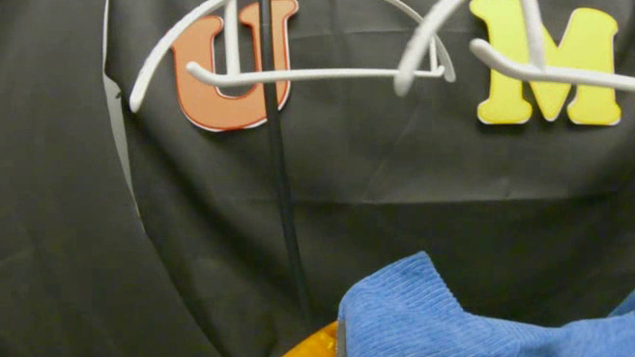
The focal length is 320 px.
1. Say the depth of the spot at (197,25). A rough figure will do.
about 52 cm
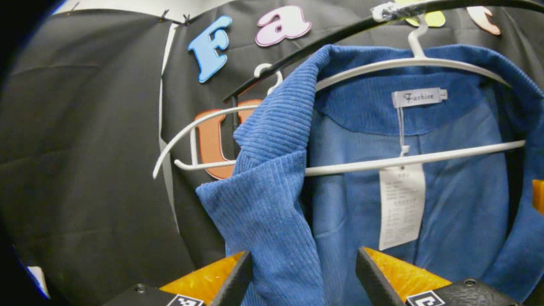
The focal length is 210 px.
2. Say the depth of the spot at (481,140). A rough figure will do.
about 10 cm
